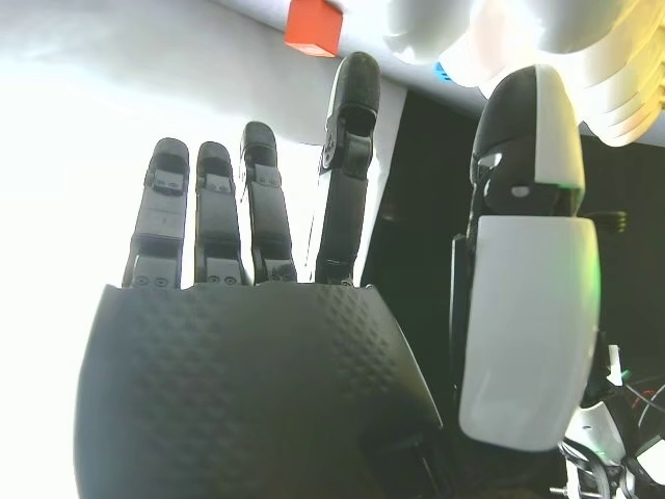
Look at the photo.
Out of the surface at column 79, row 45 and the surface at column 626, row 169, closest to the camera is the surface at column 79, row 45.
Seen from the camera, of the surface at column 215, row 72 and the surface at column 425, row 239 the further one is the surface at column 425, row 239.
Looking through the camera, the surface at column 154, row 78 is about 0.27 m away.
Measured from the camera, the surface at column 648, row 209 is 0.52 m away.
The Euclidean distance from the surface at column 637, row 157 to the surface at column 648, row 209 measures 0.09 m.
